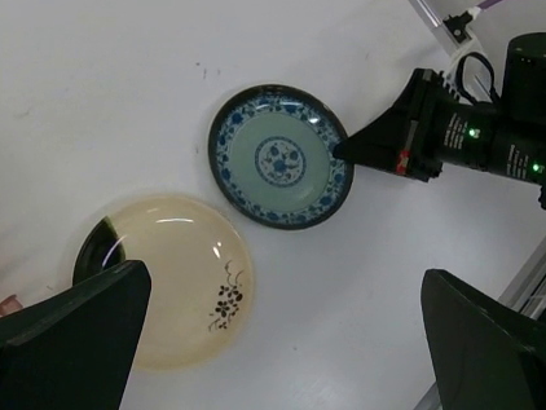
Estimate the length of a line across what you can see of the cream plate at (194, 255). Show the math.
Physical span ≈ 15.0 cm
Edge pixels: (120, 209), (222, 348)
Span in pixels = √((222 − 120)² + (348 − 209)²) = 172 px
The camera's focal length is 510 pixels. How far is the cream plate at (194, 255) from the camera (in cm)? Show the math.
Depth = focal length × physical span / span in pixels = 510 × 15.0 / 172 = 44.5 cm
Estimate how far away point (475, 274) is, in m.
0.590
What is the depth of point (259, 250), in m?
0.489
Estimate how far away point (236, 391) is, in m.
0.453
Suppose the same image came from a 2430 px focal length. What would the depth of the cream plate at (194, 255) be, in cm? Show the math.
Depth = focal length × physical span / span in pixels = 2430 × 15.0 / 172 = 211.9 cm
